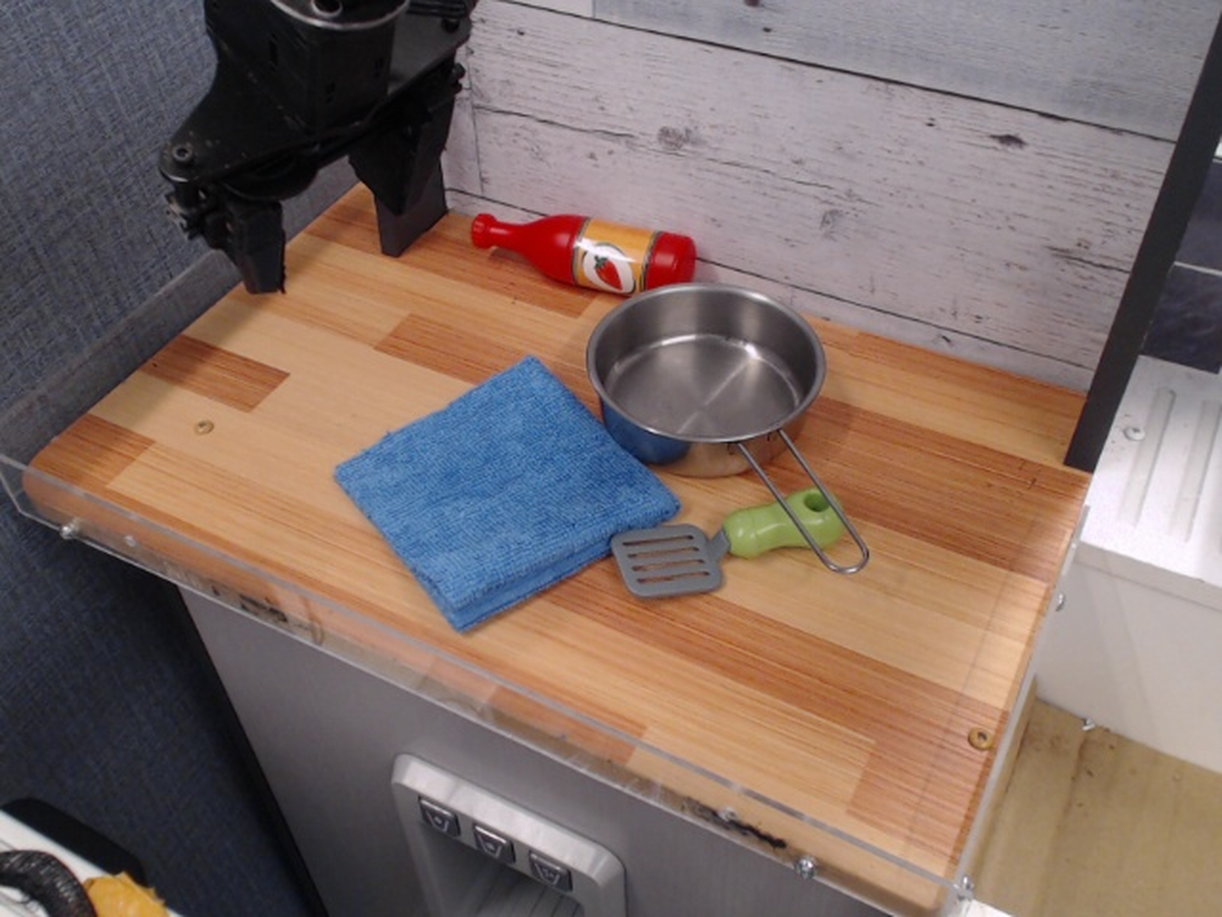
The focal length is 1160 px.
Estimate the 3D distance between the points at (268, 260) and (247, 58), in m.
0.058
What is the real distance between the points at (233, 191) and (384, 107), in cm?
5.6
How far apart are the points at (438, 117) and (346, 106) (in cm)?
4.2
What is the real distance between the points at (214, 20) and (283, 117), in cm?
3.2
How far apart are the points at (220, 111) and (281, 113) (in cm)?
1.6
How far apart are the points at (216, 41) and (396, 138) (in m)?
0.065
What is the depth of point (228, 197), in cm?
31.8
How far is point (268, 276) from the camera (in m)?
0.353
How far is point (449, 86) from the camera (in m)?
0.352
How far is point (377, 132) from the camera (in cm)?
35.2
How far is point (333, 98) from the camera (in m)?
0.307
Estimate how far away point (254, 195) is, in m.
0.321
